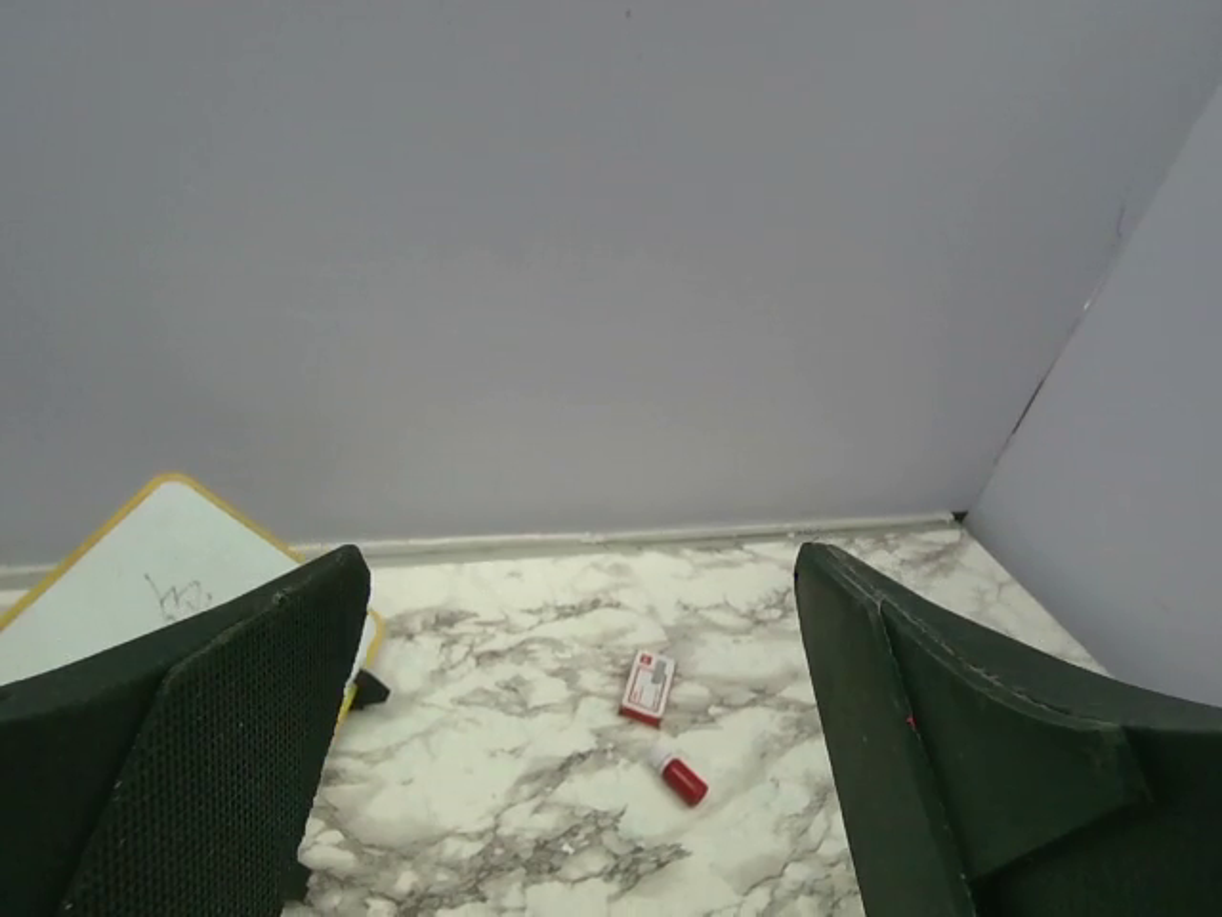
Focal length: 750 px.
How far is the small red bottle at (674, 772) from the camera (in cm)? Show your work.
True span ≈ 5.9 cm
Endpoints: (651, 748), (702, 800)
Apparent span = √((702 − 651)² + (800 − 748)²) = 73 px
Distance = focal length × true span / apparent span = 750 × 5.9 / 73 = 60.6 cm
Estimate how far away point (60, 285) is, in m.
0.526
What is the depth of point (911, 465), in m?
0.949
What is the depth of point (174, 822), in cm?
8.2
